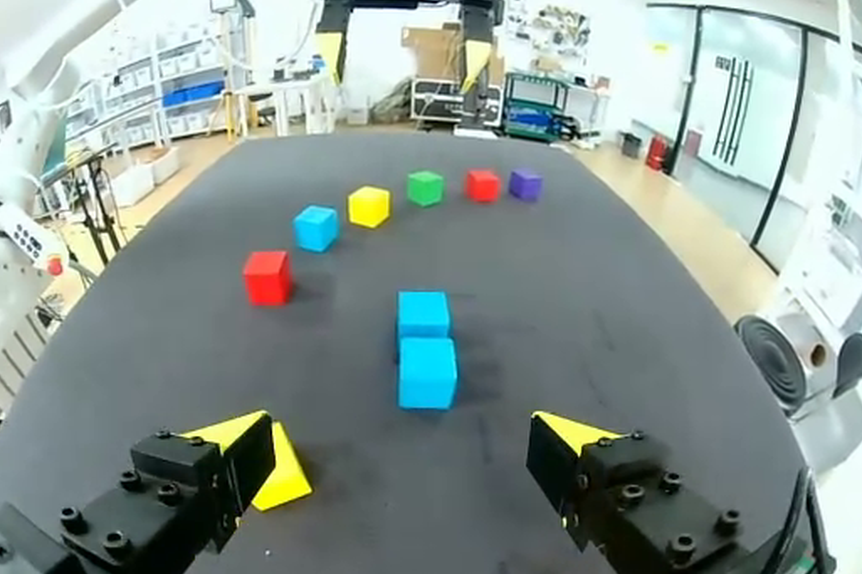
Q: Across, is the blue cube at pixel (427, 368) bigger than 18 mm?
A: yes
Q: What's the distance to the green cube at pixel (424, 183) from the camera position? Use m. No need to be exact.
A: roughly 0.39 m
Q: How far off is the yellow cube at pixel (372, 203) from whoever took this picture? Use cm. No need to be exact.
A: roughly 34 cm
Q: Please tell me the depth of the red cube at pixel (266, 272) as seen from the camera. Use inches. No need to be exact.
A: roughly 10 in
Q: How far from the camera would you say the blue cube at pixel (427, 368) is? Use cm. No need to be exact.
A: roughly 18 cm
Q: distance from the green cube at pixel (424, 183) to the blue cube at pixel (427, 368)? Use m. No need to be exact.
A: roughly 0.26 m
